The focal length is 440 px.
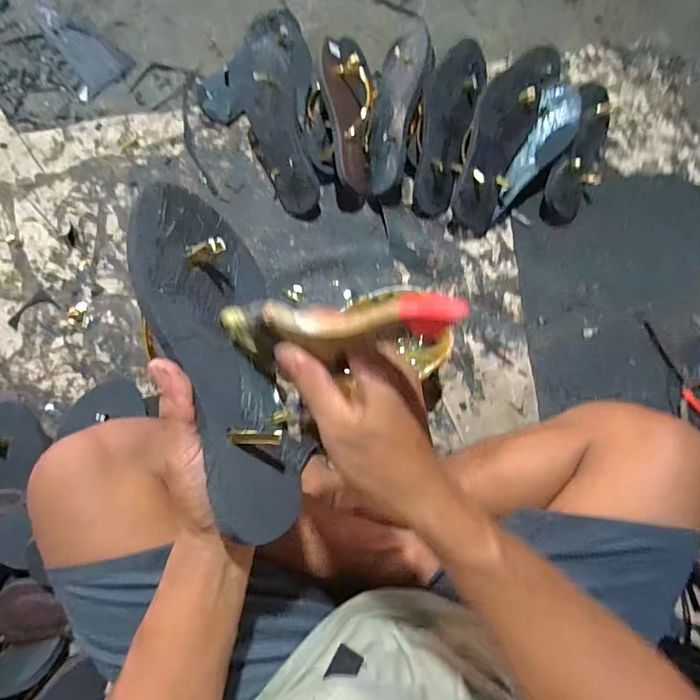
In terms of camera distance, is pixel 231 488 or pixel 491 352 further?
pixel 491 352

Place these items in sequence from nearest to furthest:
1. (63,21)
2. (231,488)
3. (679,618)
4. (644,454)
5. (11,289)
(231,488) → (644,454) → (679,618) → (11,289) → (63,21)

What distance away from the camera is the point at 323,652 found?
1.225 feet

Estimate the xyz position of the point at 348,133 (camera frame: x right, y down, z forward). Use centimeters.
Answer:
(-0.2, -32.9, 66.5)

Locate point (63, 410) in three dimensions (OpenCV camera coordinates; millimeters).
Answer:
(-405, 85, 619)

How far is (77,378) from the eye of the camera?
62.9 cm

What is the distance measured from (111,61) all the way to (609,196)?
34.24 inches

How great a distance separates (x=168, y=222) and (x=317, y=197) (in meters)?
0.420

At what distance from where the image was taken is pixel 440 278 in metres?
0.673

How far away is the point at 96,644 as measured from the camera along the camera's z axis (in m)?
0.345

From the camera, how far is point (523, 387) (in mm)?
620

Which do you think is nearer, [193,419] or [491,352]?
[193,419]

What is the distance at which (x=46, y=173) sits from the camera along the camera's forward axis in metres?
0.704

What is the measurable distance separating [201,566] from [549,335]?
55.8cm

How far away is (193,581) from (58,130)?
787 millimetres

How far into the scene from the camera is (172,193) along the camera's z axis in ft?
0.958

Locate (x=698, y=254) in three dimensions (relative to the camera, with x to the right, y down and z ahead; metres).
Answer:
(0.523, -0.143, 0.656)

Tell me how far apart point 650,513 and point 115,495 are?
0.462m

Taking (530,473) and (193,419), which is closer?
(193,419)

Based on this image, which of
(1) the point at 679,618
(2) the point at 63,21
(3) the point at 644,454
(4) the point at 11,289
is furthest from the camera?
(2) the point at 63,21

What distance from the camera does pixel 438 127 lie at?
2.120 feet

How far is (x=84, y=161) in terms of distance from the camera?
718mm

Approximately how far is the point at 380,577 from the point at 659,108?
86.2cm
